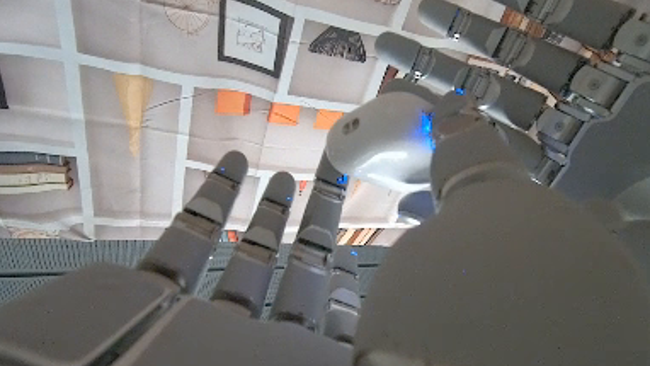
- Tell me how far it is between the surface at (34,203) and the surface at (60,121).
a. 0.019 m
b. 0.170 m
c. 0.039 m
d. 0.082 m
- b.
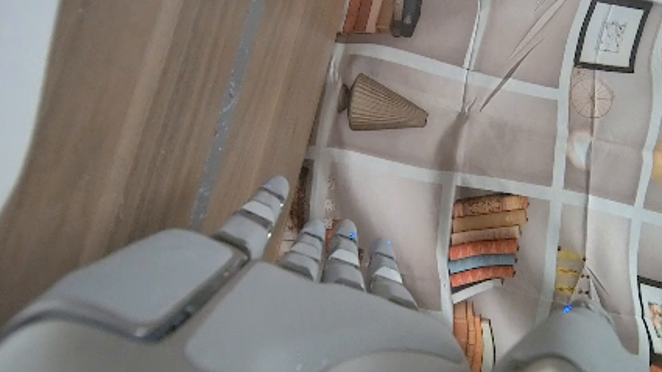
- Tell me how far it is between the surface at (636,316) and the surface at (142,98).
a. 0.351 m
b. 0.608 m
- b.
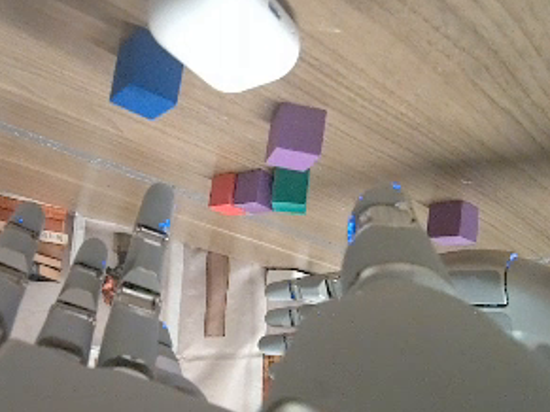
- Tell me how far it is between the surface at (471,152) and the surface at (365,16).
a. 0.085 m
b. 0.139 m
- b.
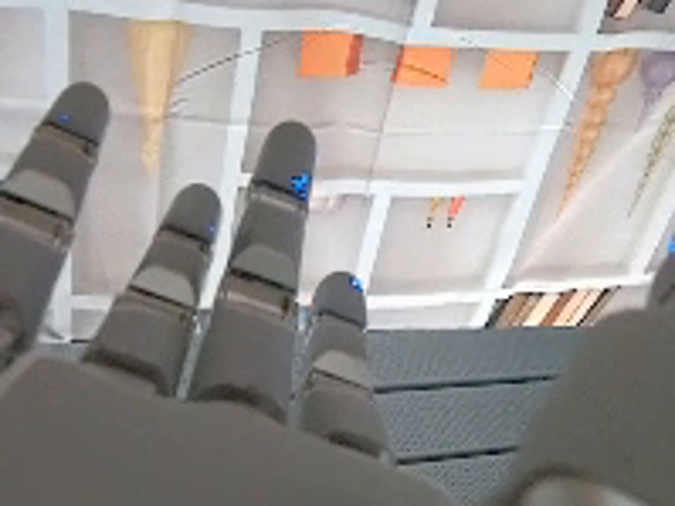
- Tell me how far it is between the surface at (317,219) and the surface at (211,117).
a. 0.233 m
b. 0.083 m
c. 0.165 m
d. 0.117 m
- c.
